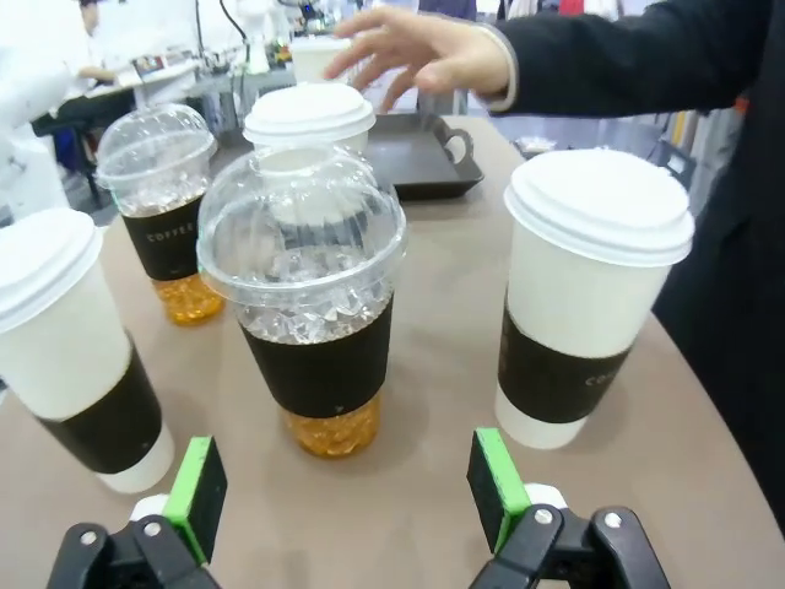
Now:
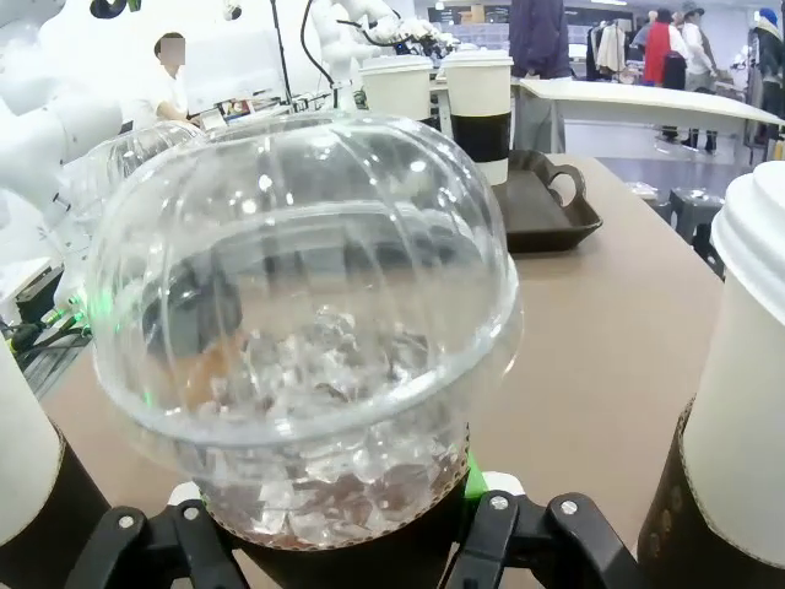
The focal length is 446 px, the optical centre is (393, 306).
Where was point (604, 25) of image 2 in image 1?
out of view
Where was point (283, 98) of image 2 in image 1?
[195, 53]
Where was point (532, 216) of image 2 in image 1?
[430, 171]
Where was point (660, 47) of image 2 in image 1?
[573, 8]
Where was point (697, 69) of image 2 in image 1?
hidden
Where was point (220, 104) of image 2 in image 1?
[135, 61]
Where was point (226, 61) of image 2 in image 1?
[142, 18]
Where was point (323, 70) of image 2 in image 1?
[236, 25]
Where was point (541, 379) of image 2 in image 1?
[434, 288]
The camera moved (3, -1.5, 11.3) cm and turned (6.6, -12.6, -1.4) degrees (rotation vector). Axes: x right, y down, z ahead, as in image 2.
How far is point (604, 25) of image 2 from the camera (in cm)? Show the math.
Same point in image 1: out of view, so can't triangulate
Depth ≈ 489.5 cm
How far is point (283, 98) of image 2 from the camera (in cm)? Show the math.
Same point in image 1: (195, 53)
Lens distortion: too large to triangulate
Depth ≈ 226.1 cm
